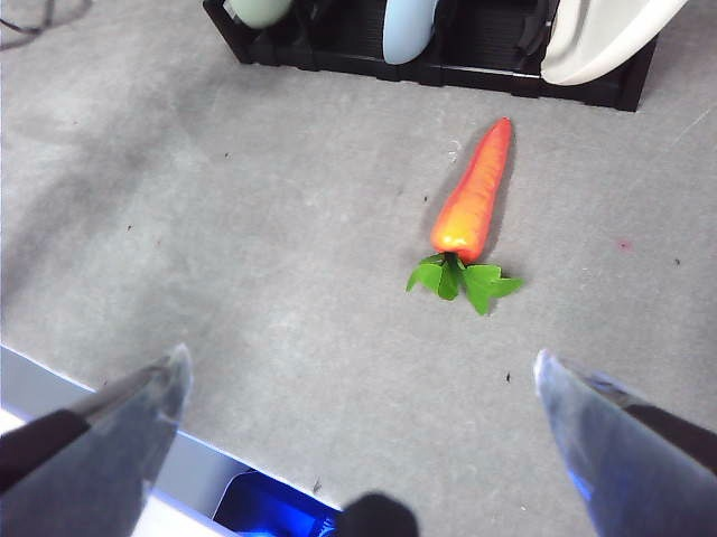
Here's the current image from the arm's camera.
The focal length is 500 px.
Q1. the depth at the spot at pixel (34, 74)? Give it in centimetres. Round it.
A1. approximately 64 centimetres

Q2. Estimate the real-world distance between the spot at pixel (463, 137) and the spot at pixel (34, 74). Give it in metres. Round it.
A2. approximately 0.56 metres

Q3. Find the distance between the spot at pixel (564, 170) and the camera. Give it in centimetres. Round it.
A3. approximately 42 centimetres

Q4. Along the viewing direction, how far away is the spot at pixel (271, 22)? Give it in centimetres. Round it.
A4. approximately 48 centimetres

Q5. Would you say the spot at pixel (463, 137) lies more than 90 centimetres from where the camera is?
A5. no

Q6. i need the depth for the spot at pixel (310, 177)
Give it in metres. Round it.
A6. approximately 0.48 metres

